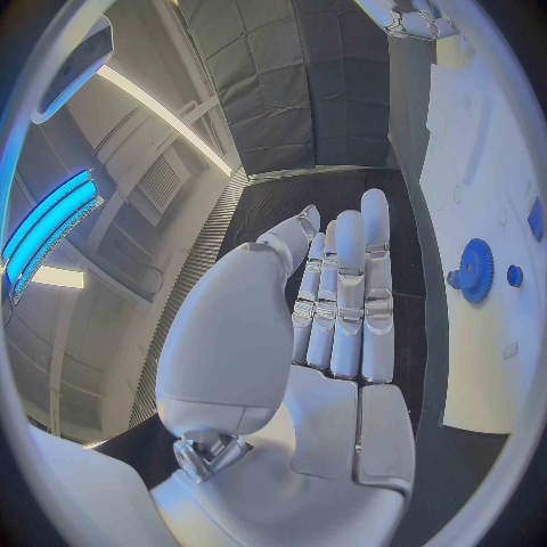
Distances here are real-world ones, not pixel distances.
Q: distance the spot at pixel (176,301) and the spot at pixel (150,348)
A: My estimate is 394 mm.
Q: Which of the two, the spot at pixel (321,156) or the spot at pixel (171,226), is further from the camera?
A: The spot at pixel (171,226) is further away.
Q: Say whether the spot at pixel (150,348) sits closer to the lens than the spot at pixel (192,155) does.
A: yes
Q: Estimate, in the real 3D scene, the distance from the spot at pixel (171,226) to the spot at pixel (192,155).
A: It comes to 839 mm.
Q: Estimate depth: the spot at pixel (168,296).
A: I'd say 1112 mm.
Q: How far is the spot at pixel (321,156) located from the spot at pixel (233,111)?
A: My estimate is 743 mm.
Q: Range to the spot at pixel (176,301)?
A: Approximately 1060 mm.
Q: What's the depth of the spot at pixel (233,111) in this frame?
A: The camera is 890 mm from the spot at pixel (233,111).
